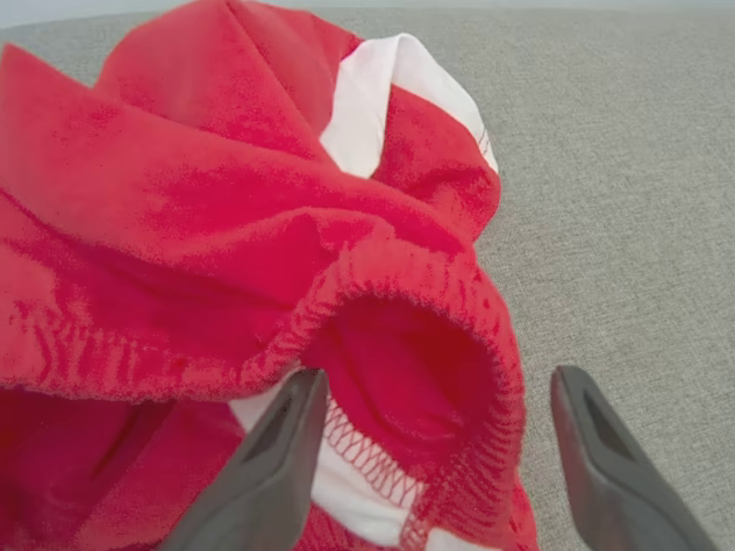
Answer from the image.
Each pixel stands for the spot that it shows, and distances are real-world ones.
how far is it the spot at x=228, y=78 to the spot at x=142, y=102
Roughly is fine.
Approximately 0.02 m
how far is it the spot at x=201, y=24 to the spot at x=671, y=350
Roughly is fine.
Approximately 0.17 m
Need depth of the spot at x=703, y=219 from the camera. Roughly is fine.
Approximately 0.22 m
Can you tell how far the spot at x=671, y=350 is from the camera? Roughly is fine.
Approximately 0.18 m
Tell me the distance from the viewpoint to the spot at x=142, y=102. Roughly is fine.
Approximately 0.14 m
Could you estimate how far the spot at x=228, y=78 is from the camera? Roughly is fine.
Approximately 0.13 m
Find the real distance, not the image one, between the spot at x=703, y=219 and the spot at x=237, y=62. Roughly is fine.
Approximately 0.19 m
